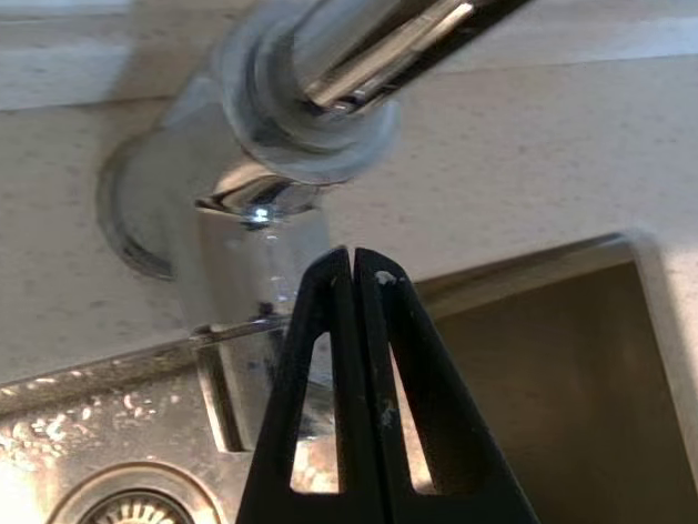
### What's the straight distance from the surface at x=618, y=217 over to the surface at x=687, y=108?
8.7cm

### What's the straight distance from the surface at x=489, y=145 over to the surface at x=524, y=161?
2.2cm

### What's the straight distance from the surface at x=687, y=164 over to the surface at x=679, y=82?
4.9cm

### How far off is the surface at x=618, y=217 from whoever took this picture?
40.4cm

